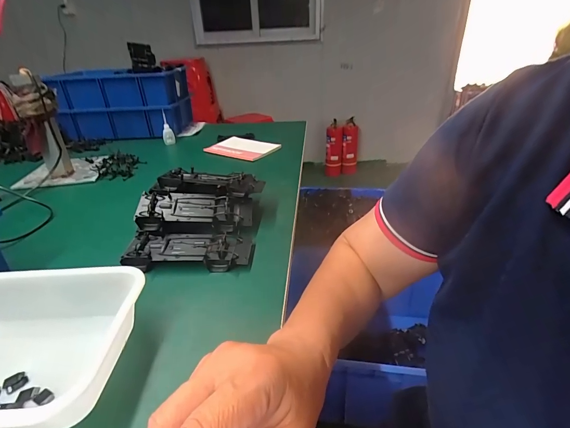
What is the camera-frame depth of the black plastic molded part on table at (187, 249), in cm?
50.8
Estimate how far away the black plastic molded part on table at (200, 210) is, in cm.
56.4
